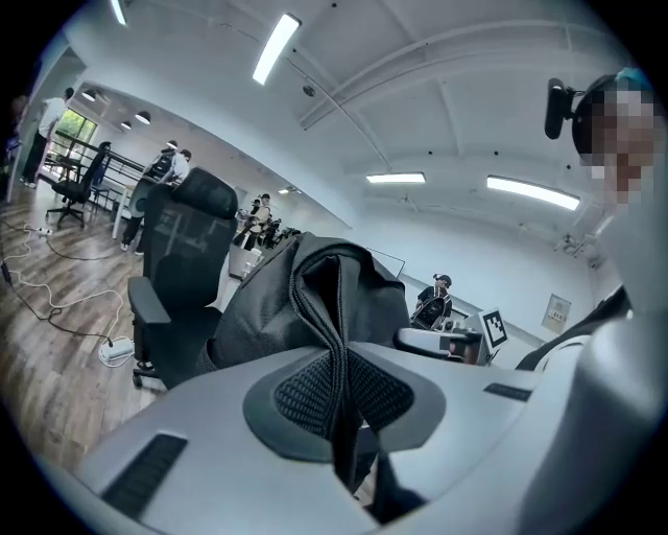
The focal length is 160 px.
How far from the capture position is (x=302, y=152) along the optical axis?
9.945ft

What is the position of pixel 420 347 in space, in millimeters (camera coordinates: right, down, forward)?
(118, 113, 192)

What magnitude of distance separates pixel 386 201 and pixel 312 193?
1937 millimetres

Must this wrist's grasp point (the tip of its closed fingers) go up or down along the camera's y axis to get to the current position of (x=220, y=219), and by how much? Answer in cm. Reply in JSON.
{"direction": "up", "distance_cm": 31.6}

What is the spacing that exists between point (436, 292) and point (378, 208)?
2977 millimetres

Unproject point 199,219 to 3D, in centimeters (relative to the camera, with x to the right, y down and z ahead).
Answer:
(-68.1, -23.7, 63.0)

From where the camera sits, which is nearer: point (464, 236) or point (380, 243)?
point (464, 236)

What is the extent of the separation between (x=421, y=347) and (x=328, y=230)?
15.962ft

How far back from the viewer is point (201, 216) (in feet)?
2.09

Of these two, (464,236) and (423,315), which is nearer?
(423,315)

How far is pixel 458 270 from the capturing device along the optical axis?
103.12 inches

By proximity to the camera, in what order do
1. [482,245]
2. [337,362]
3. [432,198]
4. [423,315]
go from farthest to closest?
[432,198], [482,245], [423,315], [337,362]

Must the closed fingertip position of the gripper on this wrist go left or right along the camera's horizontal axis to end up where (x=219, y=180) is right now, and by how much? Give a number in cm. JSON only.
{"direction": "left", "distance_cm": 59.6}

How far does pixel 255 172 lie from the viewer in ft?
15.07

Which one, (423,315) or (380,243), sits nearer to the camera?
(423,315)

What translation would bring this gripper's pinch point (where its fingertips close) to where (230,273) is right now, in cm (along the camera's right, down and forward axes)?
(-62.7, -1.7, 71.4)

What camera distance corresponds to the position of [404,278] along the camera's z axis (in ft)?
10.74

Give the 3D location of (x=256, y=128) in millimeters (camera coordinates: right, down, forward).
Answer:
(-1573, -2753, 2318)

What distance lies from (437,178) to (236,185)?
5674mm

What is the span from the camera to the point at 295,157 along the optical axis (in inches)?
118.69

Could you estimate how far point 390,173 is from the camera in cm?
241.5

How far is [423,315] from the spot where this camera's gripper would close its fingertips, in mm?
2357

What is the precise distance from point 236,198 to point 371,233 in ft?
12.39

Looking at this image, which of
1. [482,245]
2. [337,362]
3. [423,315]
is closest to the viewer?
[337,362]

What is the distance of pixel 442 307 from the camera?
1.93 m

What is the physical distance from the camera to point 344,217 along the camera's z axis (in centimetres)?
429.5

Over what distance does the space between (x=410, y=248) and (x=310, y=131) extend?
3446 millimetres
